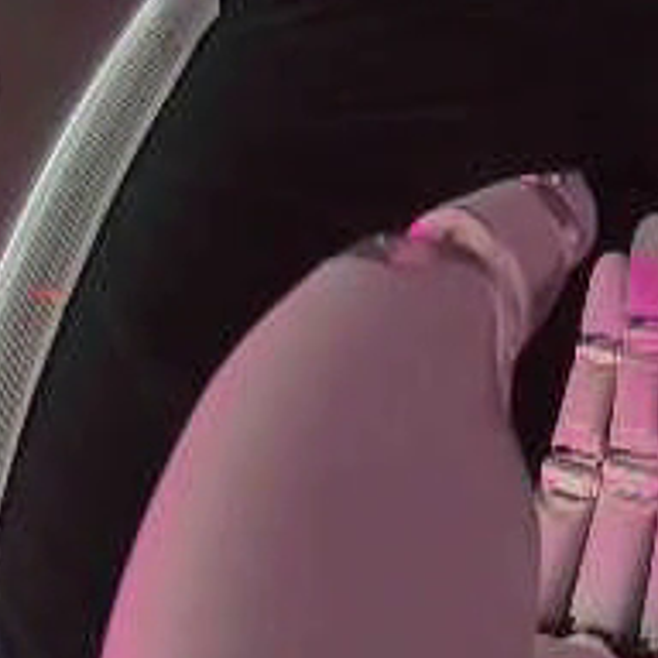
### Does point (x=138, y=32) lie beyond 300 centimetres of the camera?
No.

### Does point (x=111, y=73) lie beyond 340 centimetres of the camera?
No.

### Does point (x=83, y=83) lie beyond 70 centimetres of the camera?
Yes.

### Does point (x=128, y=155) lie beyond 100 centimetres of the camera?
Yes.

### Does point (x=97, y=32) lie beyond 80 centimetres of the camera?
Yes.

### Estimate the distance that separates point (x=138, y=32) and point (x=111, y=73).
Approx. 0.172 metres.

